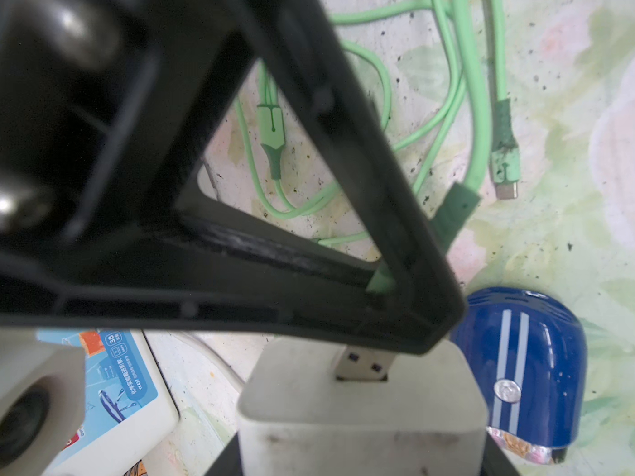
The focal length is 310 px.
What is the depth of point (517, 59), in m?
0.12
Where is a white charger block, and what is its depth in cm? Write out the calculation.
Pixel: (361, 456)
Opposite edges: (239, 435), (486, 435)
Span in pixels = 486 − 239 = 247 px
Physical span ≈ 5.2 cm
Depth = focal length × physical span ÷ span in pixels = 310 × 5.2 ÷ 247 = 6.5 cm
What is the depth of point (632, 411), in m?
0.14
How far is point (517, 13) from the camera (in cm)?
12.0
